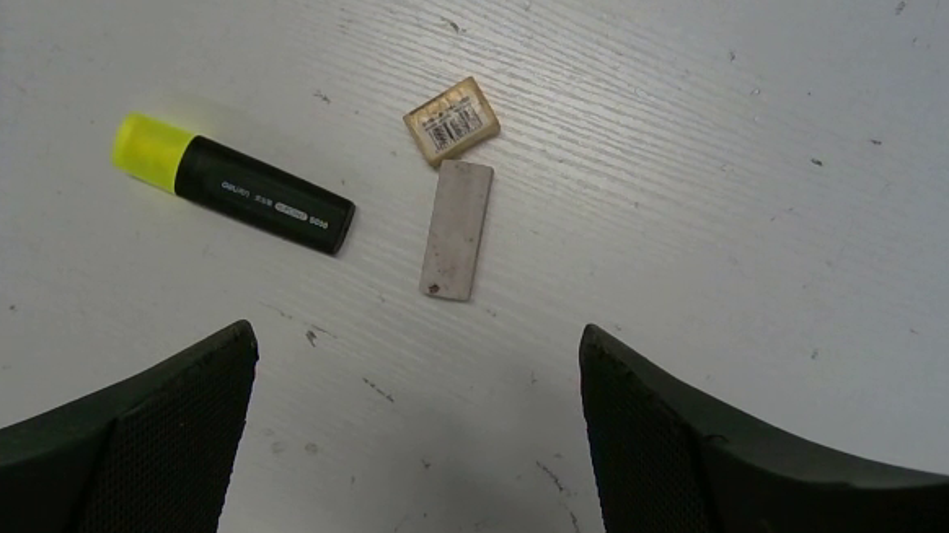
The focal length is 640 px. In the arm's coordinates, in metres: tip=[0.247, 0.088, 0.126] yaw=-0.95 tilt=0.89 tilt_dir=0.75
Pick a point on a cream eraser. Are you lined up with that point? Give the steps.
Cream eraser: at (459, 119)
Going straight down, the gripper lands at: (469, 305)
Error right in the image ≈ -0.003 m
Error up in the image ≈ 0.073 m
Image right, in the arm's axes = (cos(yaw), sin(yaw)) = (cos(-0.95), sin(-0.95)) = (0.582, -0.813)
Image up, in the arm's axes = (-sin(yaw), cos(yaw)) = (0.813, 0.582)
Move = error right × image right + error up × image up = -0.003 × (0.582, -0.813) + 0.073 × (0.813, 0.582) = (0.058, 0.045) m
Target = tip + move = (0.247, 0.088) + (0.058, 0.045) = (0.305, 0.133) m
Distance to move = √(0.058² + 0.045²) = 0.073 m
Lined up (within 0.02 m)? 0.073 ≥ 0.02, so no
